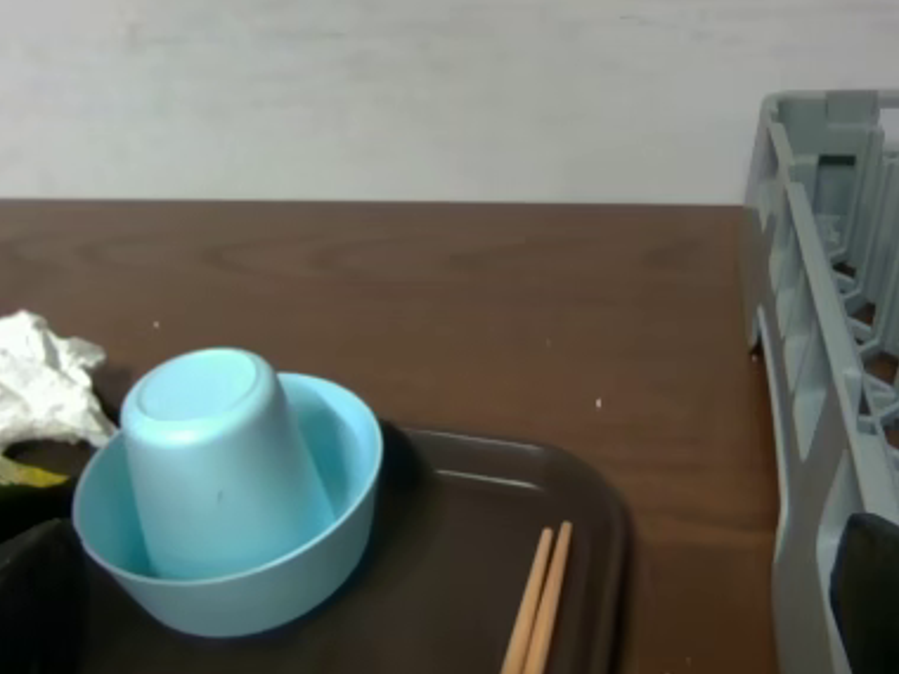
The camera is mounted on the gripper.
Carrying the black tray @ <384, 663> to the pale blue-white cup means a horizontal move to the left in the frame.
Toward the pale blue-white cup, the black tray @ <384, 663> must move in the image in this vertical direction: up.
